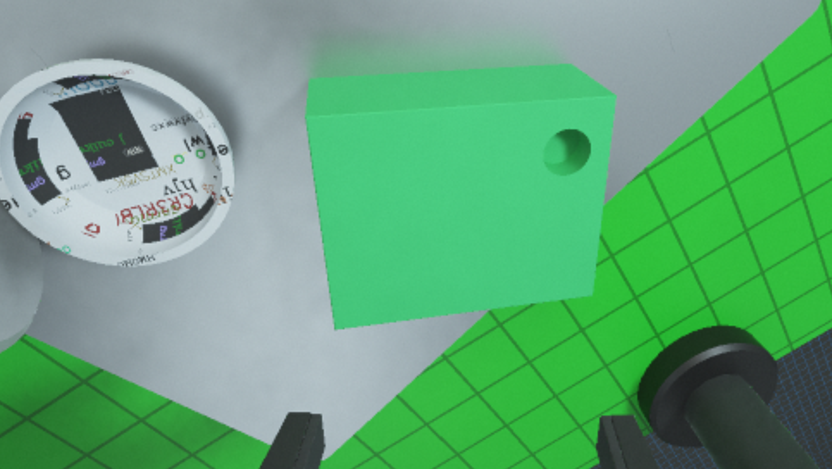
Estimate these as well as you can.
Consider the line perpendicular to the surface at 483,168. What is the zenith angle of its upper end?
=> 0 degrees
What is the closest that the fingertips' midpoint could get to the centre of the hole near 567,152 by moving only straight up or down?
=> 2.7 inches
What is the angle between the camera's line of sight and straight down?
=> 31 degrees
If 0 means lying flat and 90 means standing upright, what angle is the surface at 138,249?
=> 77 degrees
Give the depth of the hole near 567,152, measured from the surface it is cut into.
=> 0.5 inches
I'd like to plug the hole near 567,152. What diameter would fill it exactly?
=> 0.8 inches
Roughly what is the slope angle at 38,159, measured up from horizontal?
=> 48 degrees
